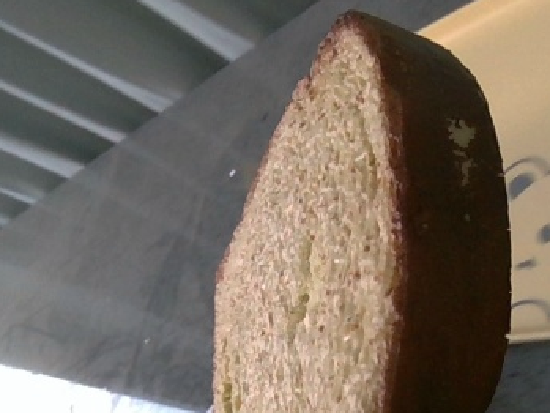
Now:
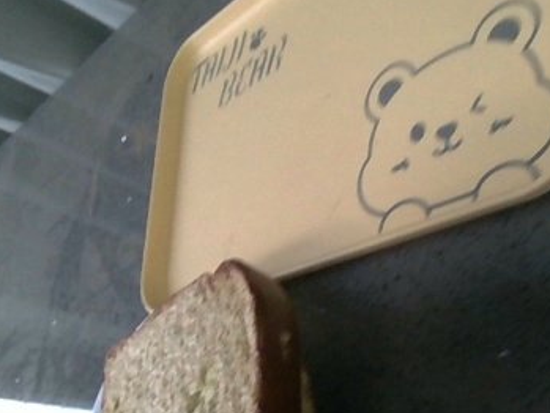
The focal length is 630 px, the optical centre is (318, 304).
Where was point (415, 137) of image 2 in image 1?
[543, 238]
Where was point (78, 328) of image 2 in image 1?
[171, 351]
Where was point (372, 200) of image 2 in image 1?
hidden
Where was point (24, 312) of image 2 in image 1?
[116, 323]
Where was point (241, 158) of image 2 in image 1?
hidden
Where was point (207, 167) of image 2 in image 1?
hidden
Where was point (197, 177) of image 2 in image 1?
hidden
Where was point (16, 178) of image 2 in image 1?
[117, 188]
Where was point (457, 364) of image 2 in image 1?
out of view
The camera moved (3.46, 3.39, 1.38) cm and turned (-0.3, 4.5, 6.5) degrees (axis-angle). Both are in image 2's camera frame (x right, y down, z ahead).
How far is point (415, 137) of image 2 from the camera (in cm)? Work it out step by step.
Match in image 1: (543, 238)
Lens distortion: small
With the camera's turn undone = (543, 238) rotated by (0.3, -4.5, -6.5) degrees = (480, 215)
Shift in y = 215 - 137 = 78 px
Pixels from centre = 215 - 304 = -89 px
Depth = (focal length * move down - pixels from centre * move ahead) / shift = (630 * 3.39 - (-89) * 1.38) / 78 = (2135.7 - (-122.82)) / 78 = 2258.52 / 78 = 29.0 cm
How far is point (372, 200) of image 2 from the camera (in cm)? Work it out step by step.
Match in image 1: hidden, so can't triangulate
Estimated depth ~ 30.1 cm
